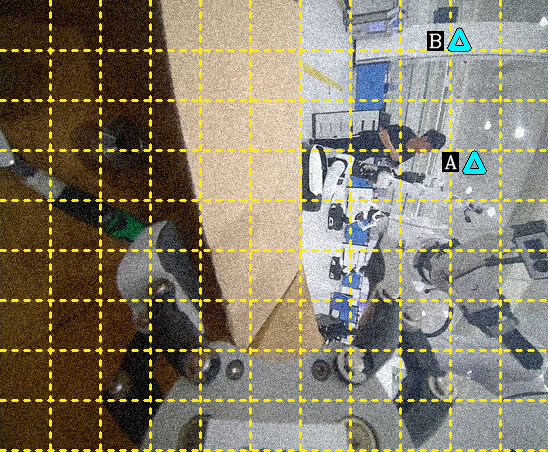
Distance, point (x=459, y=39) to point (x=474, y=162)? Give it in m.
2.86m.
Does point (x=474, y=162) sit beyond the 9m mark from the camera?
No.
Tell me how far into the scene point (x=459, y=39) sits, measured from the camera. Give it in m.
3.52m.
